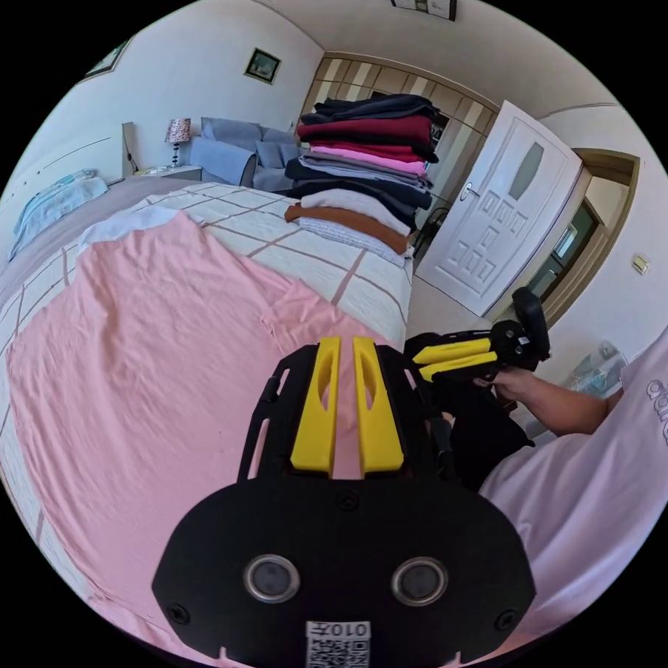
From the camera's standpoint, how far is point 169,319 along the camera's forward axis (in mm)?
220

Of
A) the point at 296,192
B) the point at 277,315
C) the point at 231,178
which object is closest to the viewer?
the point at 277,315

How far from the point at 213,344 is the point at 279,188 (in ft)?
7.063

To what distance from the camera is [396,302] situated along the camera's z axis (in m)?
0.415

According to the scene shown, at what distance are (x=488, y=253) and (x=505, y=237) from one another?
0.235 m

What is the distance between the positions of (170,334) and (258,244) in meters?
0.277

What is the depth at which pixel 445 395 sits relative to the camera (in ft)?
1.075

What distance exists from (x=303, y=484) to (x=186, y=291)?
1.042 feet

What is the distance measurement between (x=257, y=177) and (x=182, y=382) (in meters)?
1.926

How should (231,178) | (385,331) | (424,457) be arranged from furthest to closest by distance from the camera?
(231,178)
(385,331)
(424,457)

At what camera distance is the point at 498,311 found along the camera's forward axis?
5.994 ft

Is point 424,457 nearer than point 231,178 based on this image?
Yes

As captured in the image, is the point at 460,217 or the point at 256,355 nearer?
the point at 256,355

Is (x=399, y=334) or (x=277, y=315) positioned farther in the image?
(x=399, y=334)

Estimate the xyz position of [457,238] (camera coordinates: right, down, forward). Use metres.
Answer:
(1.141, -0.900, 1.617)

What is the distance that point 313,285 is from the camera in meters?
0.350

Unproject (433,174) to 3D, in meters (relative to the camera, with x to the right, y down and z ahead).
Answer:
(1.453, -2.387, 2.333)

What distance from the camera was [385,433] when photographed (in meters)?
0.068

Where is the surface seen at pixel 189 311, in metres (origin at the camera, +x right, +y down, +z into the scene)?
(-0.193, -0.032, 0.238)

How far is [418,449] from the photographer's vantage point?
0.201 feet

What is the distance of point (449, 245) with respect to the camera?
1.696 metres

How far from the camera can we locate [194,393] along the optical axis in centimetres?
17.3

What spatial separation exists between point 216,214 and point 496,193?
80.74 inches
